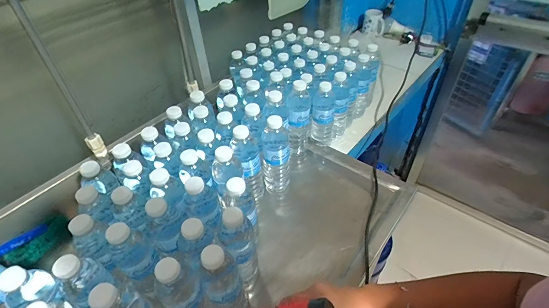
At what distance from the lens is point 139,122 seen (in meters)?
0.863

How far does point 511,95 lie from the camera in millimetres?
2051

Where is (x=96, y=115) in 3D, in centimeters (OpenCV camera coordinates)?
(-46.6, -10.0, 79.4)

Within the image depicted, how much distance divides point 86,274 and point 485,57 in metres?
2.383

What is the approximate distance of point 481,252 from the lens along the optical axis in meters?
1.571

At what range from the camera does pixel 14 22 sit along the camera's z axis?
71.6cm

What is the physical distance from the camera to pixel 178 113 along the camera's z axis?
2.122 feet

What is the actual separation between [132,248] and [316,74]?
2.011 ft

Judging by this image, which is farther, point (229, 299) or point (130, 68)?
point (130, 68)

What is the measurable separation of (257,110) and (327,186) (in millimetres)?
263

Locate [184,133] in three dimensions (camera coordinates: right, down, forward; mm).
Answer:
(-181, -42, 613)

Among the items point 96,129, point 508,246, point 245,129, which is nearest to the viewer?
point 245,129

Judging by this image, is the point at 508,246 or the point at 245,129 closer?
the point at 245,129

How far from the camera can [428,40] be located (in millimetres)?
1335

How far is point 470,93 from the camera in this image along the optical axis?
2.046 metres

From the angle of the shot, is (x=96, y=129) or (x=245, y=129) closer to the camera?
(x=245, y=129)

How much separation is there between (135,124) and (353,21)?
40.68 inches

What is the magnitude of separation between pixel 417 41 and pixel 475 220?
1026 mm

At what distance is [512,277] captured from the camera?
15.81 inches

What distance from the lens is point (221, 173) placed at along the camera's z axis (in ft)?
1.848

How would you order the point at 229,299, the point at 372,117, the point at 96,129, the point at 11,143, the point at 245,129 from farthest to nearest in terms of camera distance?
1. the point at 372,117
2. the point at 96,129
3. the point at 11,143
4. the point at 245,129
5. the point at 229,299

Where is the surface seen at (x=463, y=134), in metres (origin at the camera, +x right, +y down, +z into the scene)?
(1.425, -0.147, 2.282)

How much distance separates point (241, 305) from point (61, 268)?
299mm
